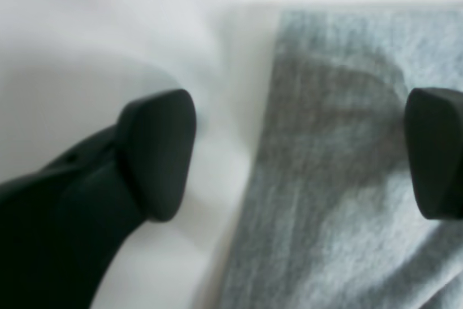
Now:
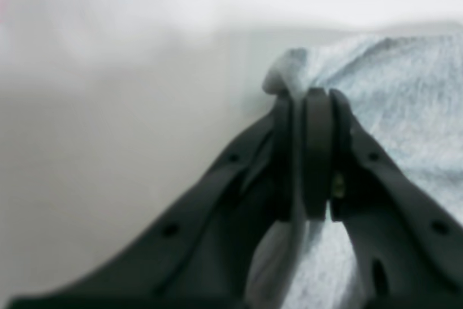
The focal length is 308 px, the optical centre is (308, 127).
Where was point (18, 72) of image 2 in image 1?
[123, 34]
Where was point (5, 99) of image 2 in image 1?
[113, 59]
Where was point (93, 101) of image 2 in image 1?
[190, 62]
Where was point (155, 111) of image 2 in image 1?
[245, 73]
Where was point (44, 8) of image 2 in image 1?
out of view
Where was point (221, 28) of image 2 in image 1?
out of view
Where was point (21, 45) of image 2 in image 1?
[124, 9]
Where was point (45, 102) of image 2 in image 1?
[148, 62]
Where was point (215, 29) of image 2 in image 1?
out of view
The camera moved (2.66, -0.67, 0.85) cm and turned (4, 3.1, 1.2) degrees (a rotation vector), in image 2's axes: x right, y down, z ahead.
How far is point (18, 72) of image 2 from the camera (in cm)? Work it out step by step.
Same point in image 1: (123, 34)
Lens distortion: too large to triangulate
Estimated depth: about 11.4 cm
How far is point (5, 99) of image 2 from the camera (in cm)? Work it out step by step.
Same point in image 1: (113, 59)
Lens distortion: too large to triangulate
Estimated depth: about 11.2 cm
